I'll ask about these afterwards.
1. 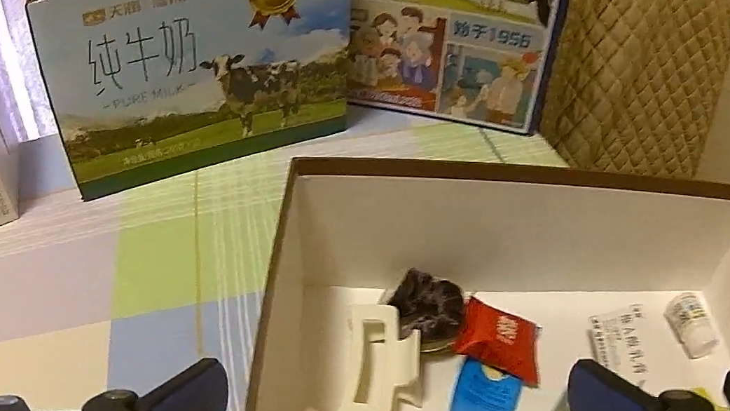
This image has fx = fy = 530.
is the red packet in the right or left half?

Right.

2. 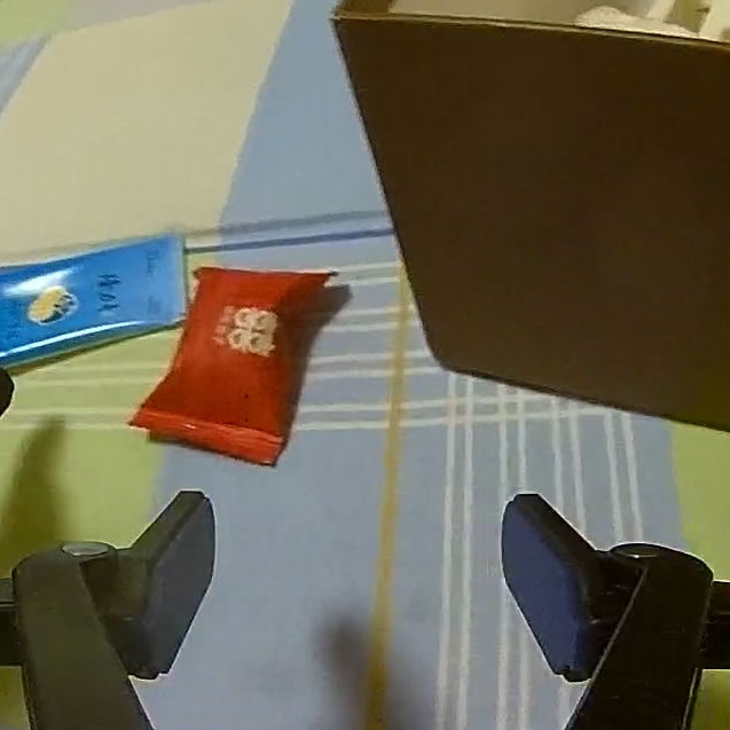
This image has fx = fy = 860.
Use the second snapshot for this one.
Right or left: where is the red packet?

Left.

